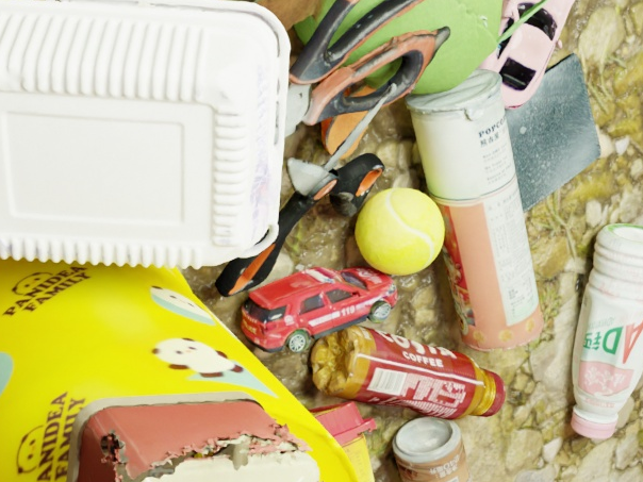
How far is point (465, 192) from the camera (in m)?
0.719
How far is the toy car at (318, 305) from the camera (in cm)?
71.3
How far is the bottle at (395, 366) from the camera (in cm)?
78.1
